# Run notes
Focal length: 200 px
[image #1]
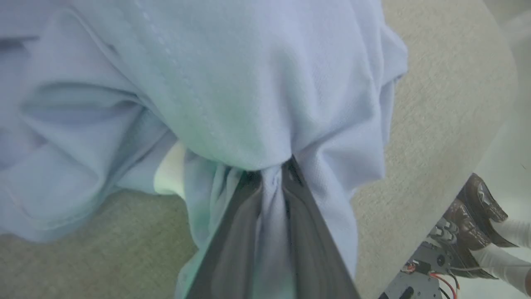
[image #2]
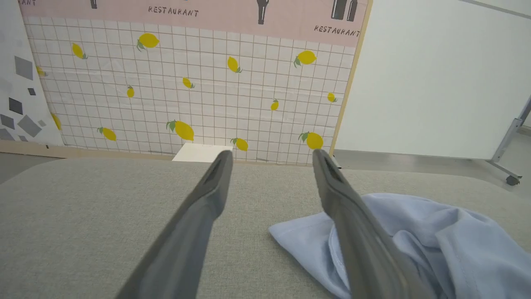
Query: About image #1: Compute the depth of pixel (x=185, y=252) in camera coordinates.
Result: Approx. 10.9 cm.
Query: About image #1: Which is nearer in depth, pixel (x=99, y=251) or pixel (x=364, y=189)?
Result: Pixel (x=99, y=251).
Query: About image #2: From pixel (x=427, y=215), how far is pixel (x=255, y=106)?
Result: Approx. 71.7 cm.
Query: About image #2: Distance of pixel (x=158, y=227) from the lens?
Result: Approx. 25.4 cm.
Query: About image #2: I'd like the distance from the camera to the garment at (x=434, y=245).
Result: Approx. 20.0 cm.
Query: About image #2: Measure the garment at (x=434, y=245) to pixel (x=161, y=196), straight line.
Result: Approx. 35.4 cm.
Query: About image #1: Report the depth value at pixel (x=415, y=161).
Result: Approx. 16.7 cm.
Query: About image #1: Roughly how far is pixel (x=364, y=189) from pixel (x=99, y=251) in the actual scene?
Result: Approx. 16.6 cm.
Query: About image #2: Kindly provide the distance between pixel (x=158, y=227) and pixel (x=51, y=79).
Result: Approx. 97.0 cm.
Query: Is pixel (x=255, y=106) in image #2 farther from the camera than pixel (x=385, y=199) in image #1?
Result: Yes.
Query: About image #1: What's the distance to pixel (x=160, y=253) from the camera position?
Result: Approx. 10.5 cm.
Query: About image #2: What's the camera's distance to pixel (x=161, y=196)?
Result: Approx. 30.8 cm.
